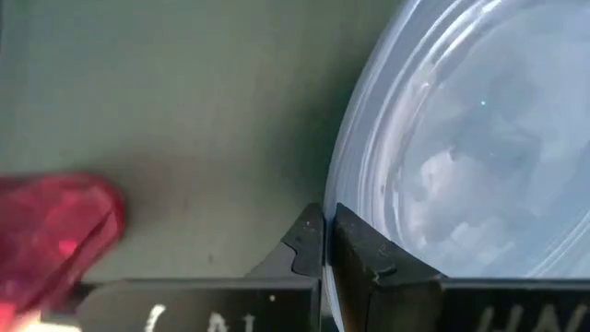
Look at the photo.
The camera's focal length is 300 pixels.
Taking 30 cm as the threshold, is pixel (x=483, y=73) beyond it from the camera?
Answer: No.
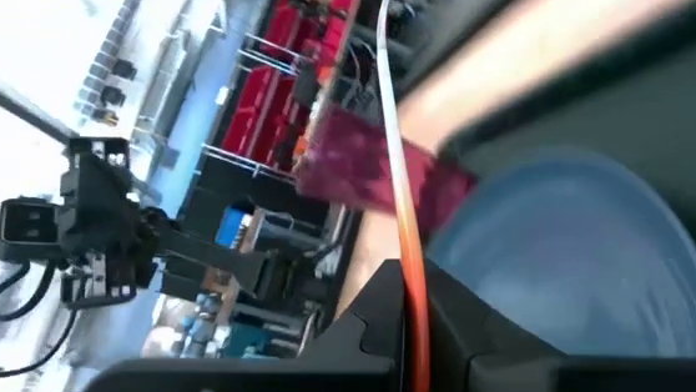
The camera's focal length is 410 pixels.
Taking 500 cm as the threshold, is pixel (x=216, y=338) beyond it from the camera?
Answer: No.
